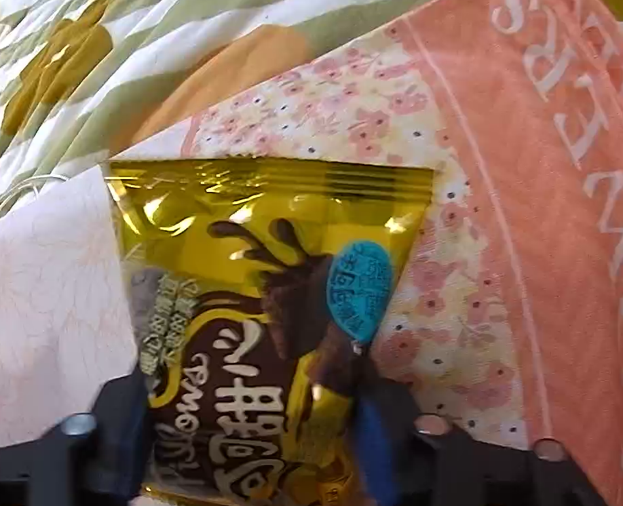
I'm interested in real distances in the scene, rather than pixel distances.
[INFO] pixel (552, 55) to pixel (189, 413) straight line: 16.0cm
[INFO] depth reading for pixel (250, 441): 8.7cm
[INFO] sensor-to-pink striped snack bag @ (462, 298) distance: not in view
